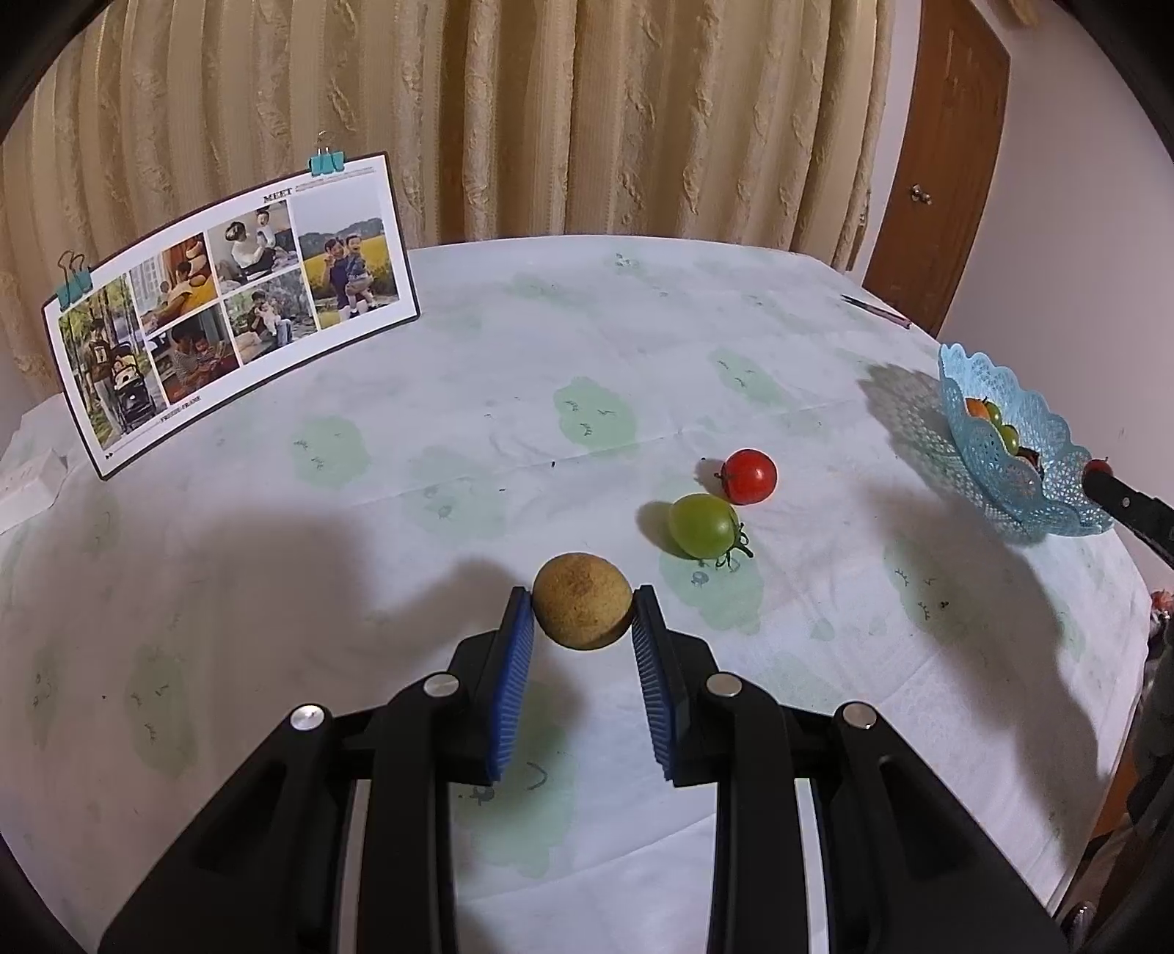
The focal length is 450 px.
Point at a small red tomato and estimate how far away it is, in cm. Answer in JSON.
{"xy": [749, 475], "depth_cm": 20.4}
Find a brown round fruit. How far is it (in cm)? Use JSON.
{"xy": [582, 600], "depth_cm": 11.1}
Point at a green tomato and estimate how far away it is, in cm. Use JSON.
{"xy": [703, 525], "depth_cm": 17.9}
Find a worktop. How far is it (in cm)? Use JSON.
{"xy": [441, 470], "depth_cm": 21.7}
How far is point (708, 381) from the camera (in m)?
0.289
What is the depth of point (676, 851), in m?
0.108
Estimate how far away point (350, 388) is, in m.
0.262
